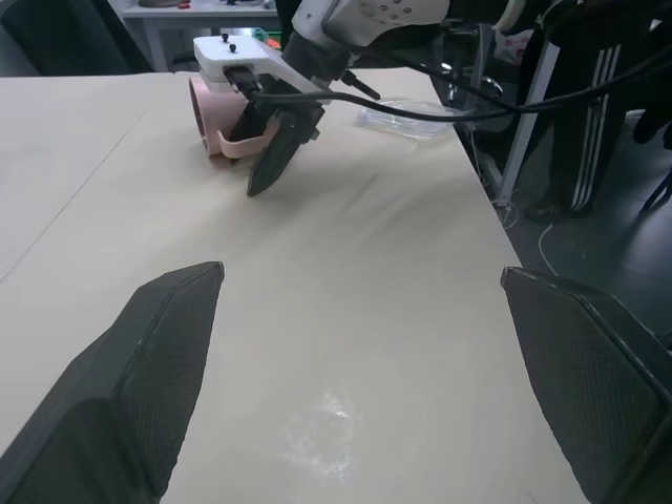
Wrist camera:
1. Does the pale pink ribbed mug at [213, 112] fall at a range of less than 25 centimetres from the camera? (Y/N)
N
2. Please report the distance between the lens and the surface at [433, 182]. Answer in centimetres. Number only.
42.2
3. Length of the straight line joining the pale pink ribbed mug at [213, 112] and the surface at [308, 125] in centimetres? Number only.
10.3
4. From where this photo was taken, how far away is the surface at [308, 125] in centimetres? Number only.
37.8
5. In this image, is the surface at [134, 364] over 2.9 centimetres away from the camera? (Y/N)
Y
